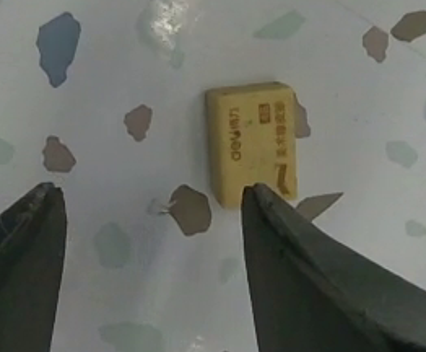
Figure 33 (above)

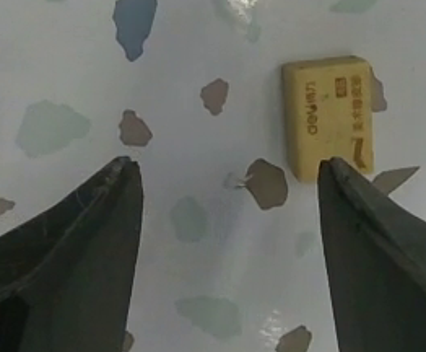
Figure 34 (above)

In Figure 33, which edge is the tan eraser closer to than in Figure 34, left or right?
Left.
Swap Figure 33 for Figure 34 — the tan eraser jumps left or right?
Right.
